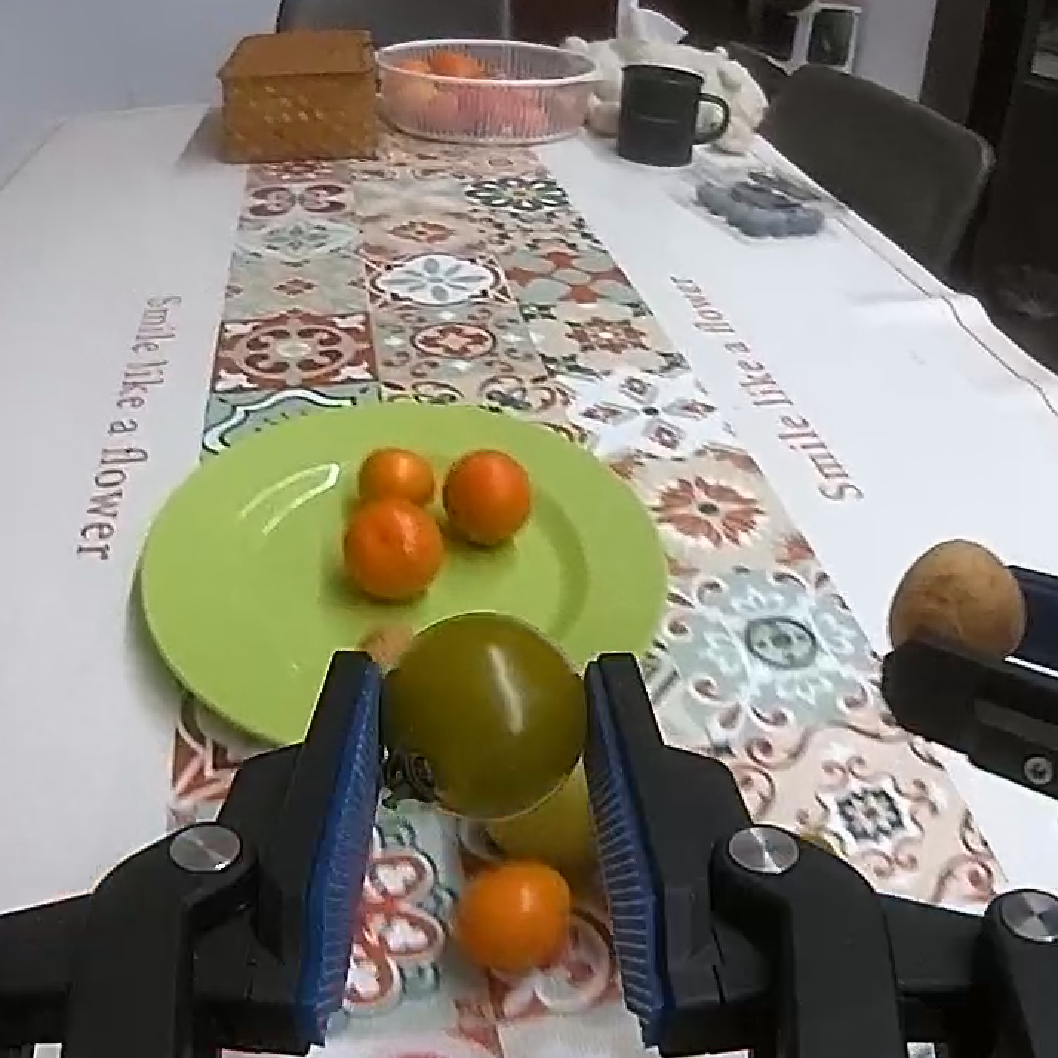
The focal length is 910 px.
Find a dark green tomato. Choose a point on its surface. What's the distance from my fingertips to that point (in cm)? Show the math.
Where the fingertips would meet: pixel (480, 686), depth ≈ 13.1 cm
Dark green tomato: pixel (479, 695), depth ≈ 10.8 cm
Ahead = object depth − fingertip depth = 10.8 − 13.1 = -2.3 cm
Right of the fingertips ≈ 0.0 cm
Down from the fingertips ≈ -0.5 cm
Distance = √(ahead² + right² + down²) = √((-2.3)² + 0.0² + (-0.5)²) = 2.4 cm
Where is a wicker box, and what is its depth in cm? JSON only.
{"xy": [298, 94], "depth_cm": 85.0}
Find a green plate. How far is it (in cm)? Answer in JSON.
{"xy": [249, 602], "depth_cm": 37.4}
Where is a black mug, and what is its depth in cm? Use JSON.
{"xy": [660, 107], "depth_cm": 89.8}
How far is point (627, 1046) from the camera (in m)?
0.23
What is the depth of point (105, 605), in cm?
37.5
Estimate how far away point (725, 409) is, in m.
0.53
